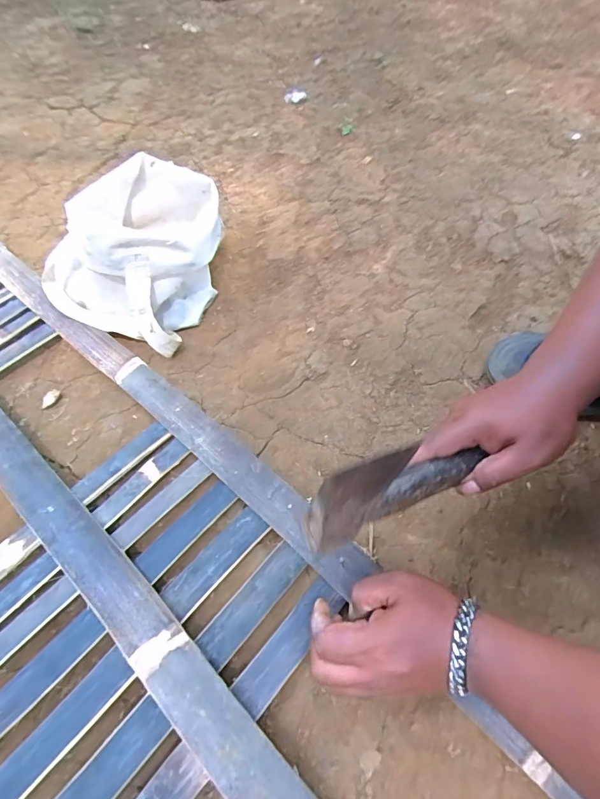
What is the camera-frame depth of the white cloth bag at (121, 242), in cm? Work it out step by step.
Edges: (173, 162), (103, 332)
True size across the line of sight ≈ 24.7 cm
Apparent size = √((173 − 103)² + (332 − 162)²) = 184 px
Focal length ≈ 440 px
Depth = focal length × true size / apparent size = 440 × 24.7 / 184 = 59.1 cm
